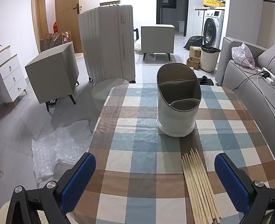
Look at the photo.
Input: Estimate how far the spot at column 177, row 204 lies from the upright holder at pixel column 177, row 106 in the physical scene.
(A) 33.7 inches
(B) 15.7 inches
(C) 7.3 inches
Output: C
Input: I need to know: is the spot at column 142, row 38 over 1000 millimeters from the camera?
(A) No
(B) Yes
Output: B
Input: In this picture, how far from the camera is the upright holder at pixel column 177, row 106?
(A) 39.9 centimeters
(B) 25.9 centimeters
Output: B
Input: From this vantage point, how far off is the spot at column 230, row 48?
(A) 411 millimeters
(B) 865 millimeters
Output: B
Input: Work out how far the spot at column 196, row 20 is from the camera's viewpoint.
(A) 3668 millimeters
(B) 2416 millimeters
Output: B
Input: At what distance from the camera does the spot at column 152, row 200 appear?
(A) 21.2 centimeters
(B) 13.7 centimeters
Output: A
